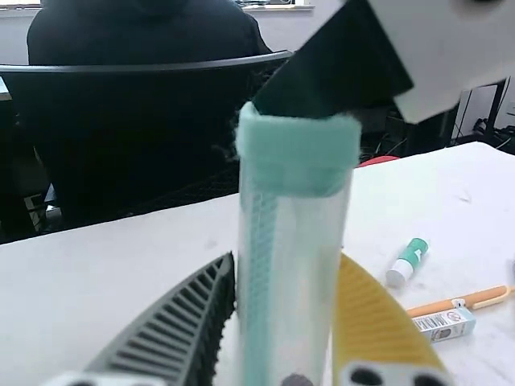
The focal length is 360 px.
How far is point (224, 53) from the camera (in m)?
0.728
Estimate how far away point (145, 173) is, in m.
0.701
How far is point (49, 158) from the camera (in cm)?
64.6
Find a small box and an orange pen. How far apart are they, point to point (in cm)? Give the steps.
Small box: at (451, 323), depth ≈ 29.7 cm
Orange pen: at (491, 297), depth ≈ 33.8 cm
Gap across the image ≈ 6.0 cm
Depth gap = 33.8 − 29.7 = 4.1 cm
Straight-line distance = √(gap across the image² + depth gap²) = √(6.0² + 4.1²) = 7.3 cm
